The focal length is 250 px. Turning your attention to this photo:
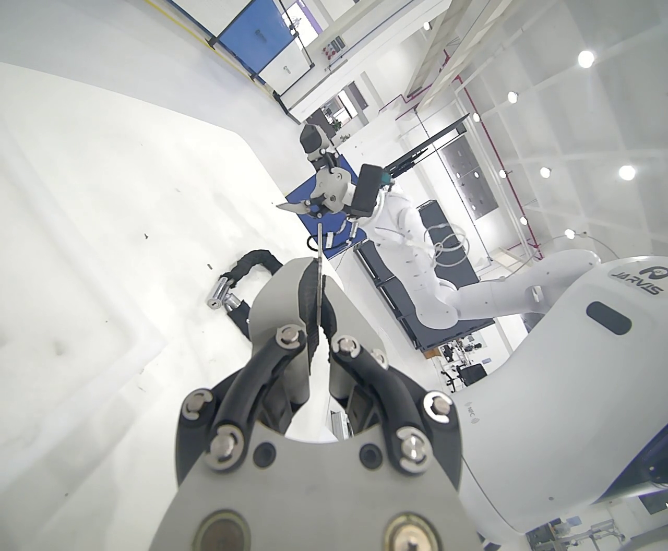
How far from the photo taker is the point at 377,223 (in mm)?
485

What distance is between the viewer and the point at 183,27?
105.26 inches

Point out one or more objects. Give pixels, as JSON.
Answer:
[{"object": "key", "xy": [320, 245]}]

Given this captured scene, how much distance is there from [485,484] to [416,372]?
4225 millimetres

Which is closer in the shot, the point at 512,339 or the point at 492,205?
the point at 512,339

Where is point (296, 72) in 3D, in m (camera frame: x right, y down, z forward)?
(-0.451, -4.055, 4.708)

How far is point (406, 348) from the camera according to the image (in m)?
4.31

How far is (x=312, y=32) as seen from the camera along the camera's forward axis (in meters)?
4.42

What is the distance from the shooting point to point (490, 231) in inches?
242.91

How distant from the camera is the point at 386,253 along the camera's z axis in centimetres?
51.8

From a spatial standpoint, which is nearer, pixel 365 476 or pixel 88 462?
pixel 365 476

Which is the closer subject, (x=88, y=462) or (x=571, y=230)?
(x=88, y=462)

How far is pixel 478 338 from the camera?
17.807 ft

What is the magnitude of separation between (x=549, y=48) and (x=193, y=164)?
5189 millimetres

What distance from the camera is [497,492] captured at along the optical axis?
1.011 feet

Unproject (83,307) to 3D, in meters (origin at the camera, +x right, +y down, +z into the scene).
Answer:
(-0.192, 0.023, 0.193)

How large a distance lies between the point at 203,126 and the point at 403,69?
7.12m

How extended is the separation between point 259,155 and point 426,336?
4.01 m
